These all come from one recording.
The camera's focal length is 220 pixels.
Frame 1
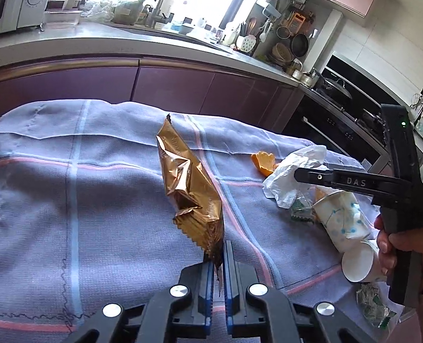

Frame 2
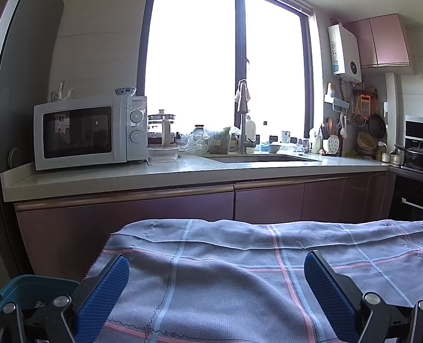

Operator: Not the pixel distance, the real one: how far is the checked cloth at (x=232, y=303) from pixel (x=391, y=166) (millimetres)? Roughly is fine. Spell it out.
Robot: one thousand six hundred eighty-eight millimetres
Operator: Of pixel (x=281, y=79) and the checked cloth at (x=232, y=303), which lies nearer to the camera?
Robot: the checked cloth at (x=232, y=303)
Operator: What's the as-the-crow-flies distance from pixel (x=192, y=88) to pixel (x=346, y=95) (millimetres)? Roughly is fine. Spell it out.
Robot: one thousand four hundred sixty-nine millimetres
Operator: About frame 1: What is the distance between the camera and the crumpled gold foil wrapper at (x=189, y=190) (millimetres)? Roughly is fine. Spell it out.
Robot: one hundred twenty-three millimetres
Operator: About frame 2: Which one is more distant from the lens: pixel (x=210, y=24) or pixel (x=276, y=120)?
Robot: pixel (x=276, y=120)
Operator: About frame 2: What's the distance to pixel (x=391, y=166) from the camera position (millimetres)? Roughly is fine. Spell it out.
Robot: one thousand two hundred forty millimetres
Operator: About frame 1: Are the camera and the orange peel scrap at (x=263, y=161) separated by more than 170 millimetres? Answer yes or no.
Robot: yes
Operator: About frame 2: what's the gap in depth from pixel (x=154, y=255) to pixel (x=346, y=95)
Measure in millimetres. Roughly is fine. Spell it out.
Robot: one thousand four hundred eleven millimetres
